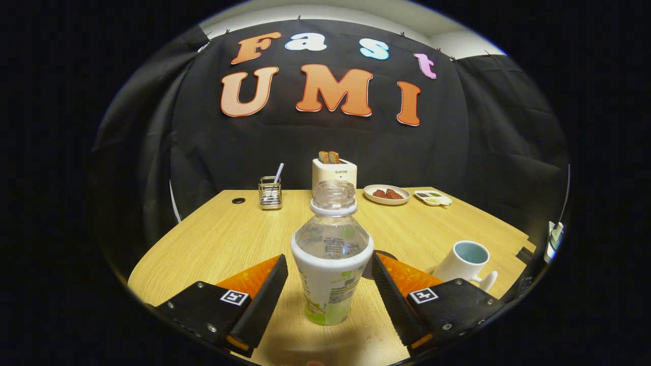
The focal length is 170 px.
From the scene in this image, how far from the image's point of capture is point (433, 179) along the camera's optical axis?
0.885 m

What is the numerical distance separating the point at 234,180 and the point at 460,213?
960 mm

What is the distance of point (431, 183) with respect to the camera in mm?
891

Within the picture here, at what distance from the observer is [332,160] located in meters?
0.525

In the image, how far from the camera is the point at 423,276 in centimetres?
9.1

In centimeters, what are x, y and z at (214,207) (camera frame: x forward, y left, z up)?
(47.8, 39.9, -7.2)

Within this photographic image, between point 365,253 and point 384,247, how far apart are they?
0.833 feet

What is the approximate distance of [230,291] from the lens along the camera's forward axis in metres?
0.067

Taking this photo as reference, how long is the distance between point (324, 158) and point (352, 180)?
0.416ft

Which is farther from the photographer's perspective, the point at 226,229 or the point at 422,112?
the point at 422,112

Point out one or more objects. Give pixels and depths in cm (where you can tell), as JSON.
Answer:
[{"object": "metal holder", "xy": [270, 192], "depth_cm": 51.0}, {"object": "white cup", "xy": [465, 262]}, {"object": "wooden table", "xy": [218, 238], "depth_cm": 31.9}, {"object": "dark round coaster", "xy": [369, 271]}, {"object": "small tray", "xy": [432, 197], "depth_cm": 62.5}, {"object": "white toaster", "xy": [334, 172], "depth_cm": 45.0}]

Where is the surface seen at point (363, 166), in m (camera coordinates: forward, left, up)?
(0.752, -0.155, 0.123)

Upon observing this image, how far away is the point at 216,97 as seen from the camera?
523 mm

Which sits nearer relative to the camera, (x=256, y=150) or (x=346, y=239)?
(x=346, y=239)

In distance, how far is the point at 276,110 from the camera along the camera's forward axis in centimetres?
60.2

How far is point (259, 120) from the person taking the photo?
606 millimetres

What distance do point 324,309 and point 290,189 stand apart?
24.97 inches

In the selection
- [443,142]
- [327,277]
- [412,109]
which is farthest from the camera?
[443,142]
